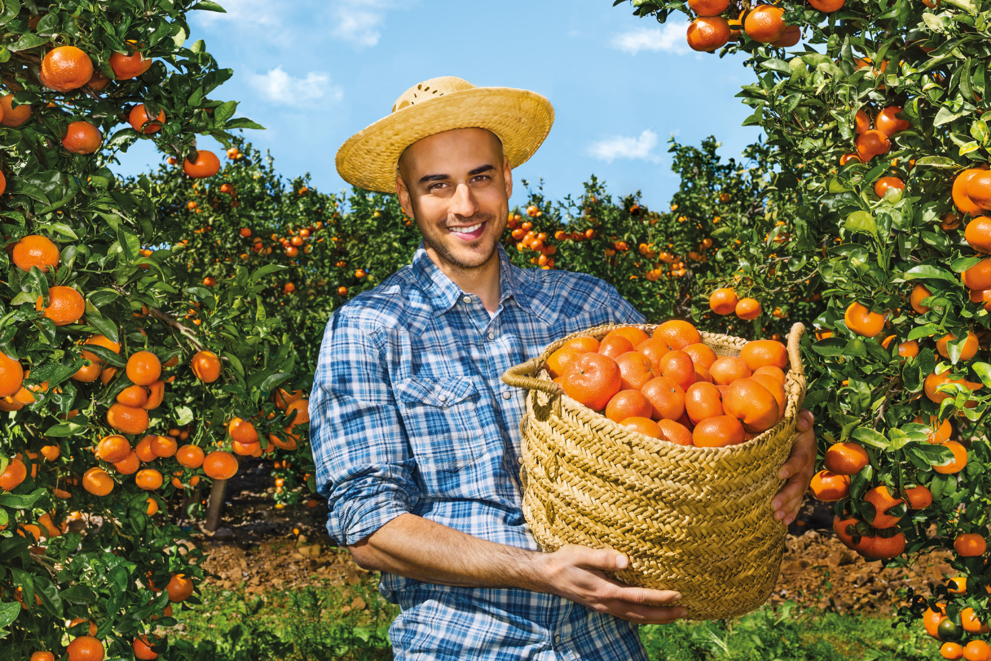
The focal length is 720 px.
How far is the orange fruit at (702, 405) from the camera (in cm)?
193.7
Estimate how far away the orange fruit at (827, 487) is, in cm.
226.2
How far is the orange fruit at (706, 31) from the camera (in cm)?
257.0
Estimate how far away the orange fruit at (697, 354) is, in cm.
223.8
